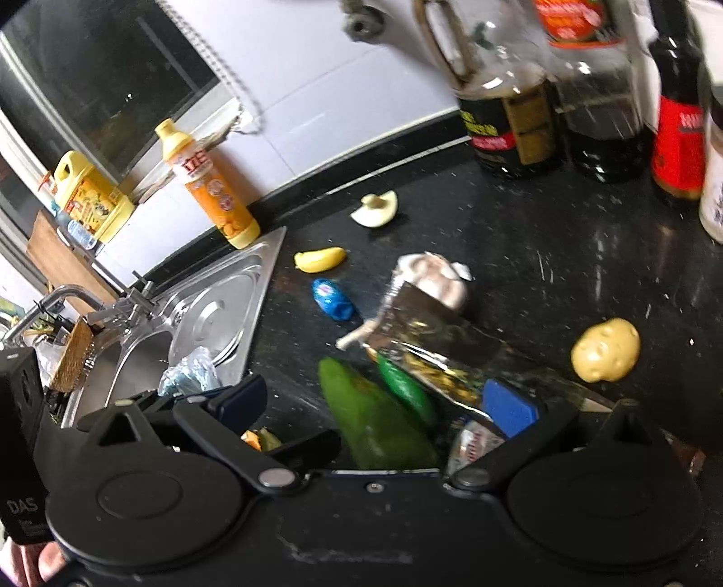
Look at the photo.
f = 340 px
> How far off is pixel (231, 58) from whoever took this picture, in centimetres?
That's 32.4 cm.
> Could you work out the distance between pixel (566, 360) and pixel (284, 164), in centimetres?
Straight line: 44.5 cm.
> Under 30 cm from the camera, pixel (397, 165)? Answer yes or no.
no
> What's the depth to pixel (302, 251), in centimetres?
Its depth is about 42.1 cm.
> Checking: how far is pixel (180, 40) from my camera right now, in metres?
Its depth is about 0.382 m.
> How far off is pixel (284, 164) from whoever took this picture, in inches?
Maybe 18.1 in.
